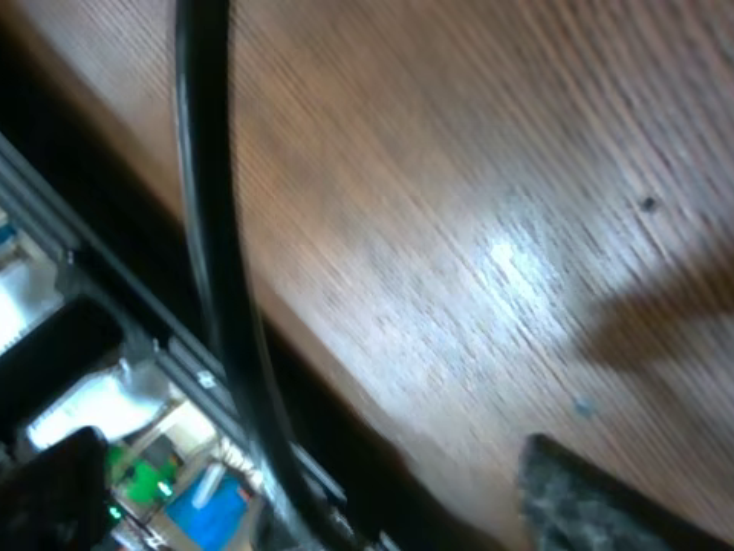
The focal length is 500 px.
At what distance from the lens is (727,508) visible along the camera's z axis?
0.355ft

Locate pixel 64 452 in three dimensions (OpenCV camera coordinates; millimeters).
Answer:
(-48, 28, 74)

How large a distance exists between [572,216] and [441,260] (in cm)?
2.9

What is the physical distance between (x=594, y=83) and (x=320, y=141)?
51 millimetres

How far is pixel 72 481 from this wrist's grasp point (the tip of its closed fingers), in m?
0.04

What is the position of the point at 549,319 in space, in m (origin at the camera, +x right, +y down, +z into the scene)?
(0.035, 0.008, 0.100)

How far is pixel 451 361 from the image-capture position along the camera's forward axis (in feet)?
0.41

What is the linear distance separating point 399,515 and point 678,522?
13.2 centimetres

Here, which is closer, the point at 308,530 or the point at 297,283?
the point at 308,530

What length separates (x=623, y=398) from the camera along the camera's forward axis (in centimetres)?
10.4

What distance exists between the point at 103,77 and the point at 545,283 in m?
0.12

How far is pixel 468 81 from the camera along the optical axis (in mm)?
78

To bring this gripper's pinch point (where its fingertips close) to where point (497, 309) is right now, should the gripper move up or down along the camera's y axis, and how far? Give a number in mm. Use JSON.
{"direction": "up", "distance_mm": 28}

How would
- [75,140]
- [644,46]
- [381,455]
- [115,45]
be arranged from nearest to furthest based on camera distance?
[644,46], [115,45], [75,140], [381,455]

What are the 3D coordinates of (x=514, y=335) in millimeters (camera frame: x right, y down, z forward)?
(31, 13, 108)

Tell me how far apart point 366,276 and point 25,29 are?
119 millimetres

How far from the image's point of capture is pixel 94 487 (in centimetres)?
8.2

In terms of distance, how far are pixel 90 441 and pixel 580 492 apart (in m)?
0.08

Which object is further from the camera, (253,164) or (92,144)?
(92,144)

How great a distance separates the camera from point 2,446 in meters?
0.14

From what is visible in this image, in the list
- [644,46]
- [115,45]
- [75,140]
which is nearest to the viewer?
[644,46]

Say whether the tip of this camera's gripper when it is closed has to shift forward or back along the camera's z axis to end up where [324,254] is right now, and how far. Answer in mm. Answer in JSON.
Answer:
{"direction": "forward", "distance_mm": 30}

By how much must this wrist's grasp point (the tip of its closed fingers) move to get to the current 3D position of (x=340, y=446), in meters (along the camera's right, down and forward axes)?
(0.000, 0.026, 0.081)

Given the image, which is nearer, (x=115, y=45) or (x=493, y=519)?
(x=115, y=45)

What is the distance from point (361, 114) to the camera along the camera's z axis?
9.2 cm

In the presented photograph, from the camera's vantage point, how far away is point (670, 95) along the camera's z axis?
0.07 m

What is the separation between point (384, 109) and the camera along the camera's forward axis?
0.09 m
